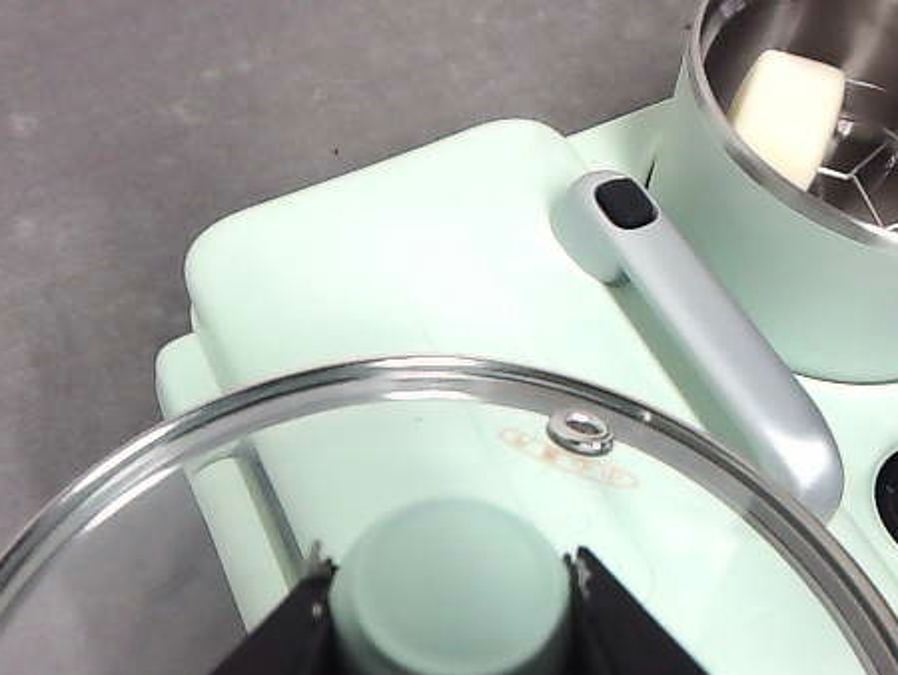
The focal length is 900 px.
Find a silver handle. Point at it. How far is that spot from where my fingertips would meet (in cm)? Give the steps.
Where the fingertips would meet: pixel (461, 586), depth ≈ 12.3 cm
Silver handle: pixel (609, 222), depth ≈ 30.6 cm
Ahead = object depth − fingertip depth = 30.6 − 12.3 = 18.3 cm
Right of the fingertips ≈ 5.1 cm
Down from the fingertips ≈ -7.9 cm
Distance = √(ahead² + right² + down²) = √(18.3² + 5.1² + (-7.9)²) = 20.6 cm
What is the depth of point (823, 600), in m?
0.166
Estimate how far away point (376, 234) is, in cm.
34.6
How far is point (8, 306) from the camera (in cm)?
42.7
